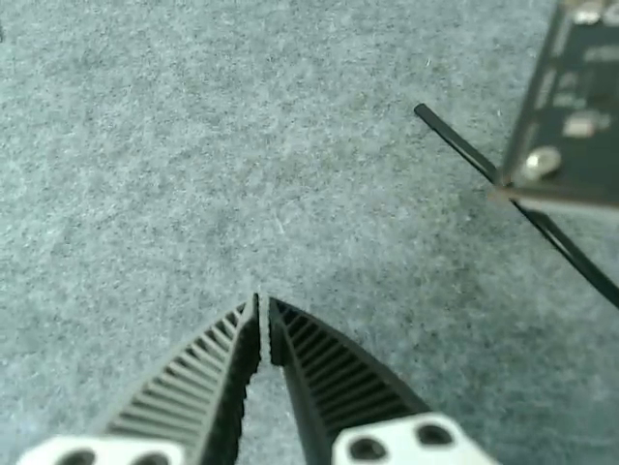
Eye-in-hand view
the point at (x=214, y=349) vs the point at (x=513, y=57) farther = The point at (x=513, y=57).
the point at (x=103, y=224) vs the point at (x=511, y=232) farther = The point at (x=103, y=224).
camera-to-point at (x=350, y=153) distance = 19.3 centimeters.
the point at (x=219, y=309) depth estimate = 17.7 centimeters.
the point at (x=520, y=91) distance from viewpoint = 19.0 centimeters.
